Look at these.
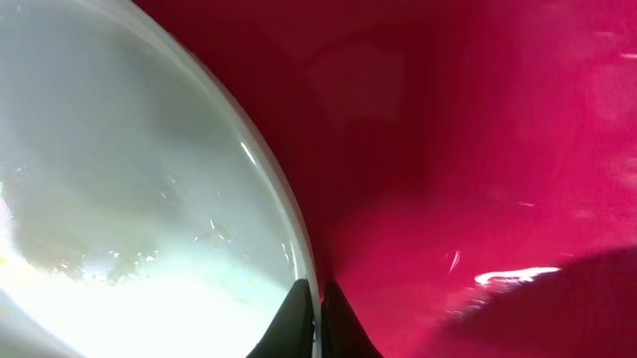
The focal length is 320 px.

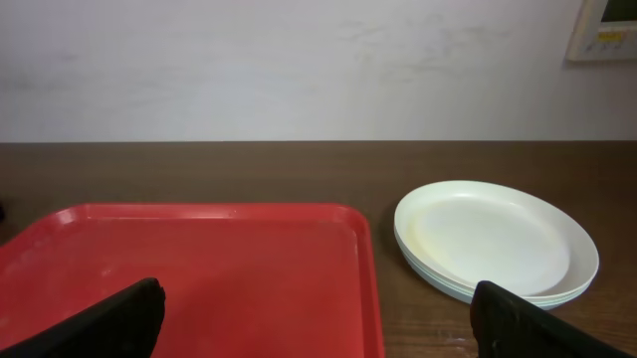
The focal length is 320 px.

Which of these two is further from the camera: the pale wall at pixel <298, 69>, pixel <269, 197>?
the pale wall at pixel <298, 69>
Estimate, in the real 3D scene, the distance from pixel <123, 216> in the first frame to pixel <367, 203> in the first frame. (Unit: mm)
80mm
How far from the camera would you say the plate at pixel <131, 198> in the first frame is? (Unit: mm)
103mm
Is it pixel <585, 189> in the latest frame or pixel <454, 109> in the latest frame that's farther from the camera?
pixel <454, 109> in the latest frame
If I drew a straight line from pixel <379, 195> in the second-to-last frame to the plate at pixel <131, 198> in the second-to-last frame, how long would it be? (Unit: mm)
78mm
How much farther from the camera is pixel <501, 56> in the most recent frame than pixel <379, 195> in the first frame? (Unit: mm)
439mm
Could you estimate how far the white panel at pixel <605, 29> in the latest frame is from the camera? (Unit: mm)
485mm
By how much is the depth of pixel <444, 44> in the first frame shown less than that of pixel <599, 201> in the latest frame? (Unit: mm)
347mm
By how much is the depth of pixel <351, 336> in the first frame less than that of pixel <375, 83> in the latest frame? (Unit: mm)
503mm
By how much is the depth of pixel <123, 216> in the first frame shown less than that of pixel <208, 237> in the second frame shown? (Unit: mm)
275mm
